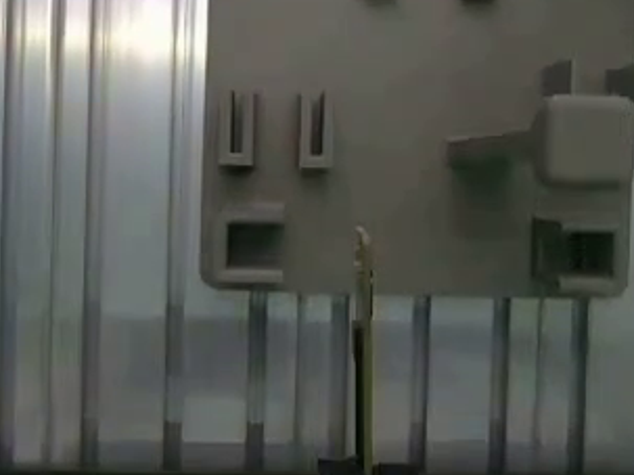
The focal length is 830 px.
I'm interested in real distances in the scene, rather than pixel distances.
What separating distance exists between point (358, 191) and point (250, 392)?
4.35 inches

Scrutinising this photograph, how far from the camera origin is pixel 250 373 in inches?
16.00

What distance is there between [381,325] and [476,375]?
5.3 centimetres

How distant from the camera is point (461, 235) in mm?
401

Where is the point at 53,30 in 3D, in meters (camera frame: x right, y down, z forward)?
(-0.126, -0.099, 0.390)

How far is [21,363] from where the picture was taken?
15.72 inches

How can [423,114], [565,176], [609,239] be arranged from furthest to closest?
[423,114] > [609,239] > [565,176]

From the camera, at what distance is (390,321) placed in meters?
0.408

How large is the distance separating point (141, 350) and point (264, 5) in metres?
0.175

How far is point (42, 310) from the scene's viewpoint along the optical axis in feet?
1.307

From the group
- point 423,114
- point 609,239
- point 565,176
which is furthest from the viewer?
point 423,114

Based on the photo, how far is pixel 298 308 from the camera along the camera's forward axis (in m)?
0.405

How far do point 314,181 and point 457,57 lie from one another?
0.090m

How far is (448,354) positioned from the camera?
1.348 ft

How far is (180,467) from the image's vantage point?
408 mm

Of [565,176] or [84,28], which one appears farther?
[84,28]

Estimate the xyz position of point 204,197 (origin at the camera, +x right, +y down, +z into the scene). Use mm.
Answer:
(-53, -19, 390)

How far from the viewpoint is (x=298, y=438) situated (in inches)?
16.12

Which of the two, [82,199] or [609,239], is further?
[82,199]

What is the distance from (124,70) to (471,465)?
0.256 meters

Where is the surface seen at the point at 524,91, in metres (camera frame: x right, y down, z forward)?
(0.100, -0.071, 0.395)

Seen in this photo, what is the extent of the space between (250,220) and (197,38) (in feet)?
0.330
